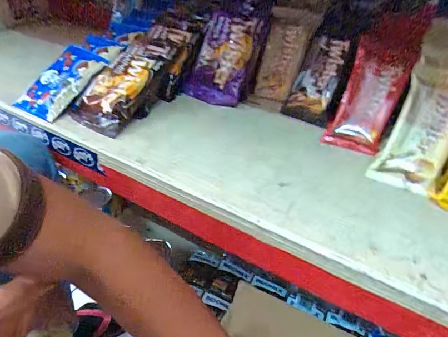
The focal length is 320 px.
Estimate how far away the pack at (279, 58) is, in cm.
50.3
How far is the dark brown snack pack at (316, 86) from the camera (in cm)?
47.2
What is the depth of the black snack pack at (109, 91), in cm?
48.8
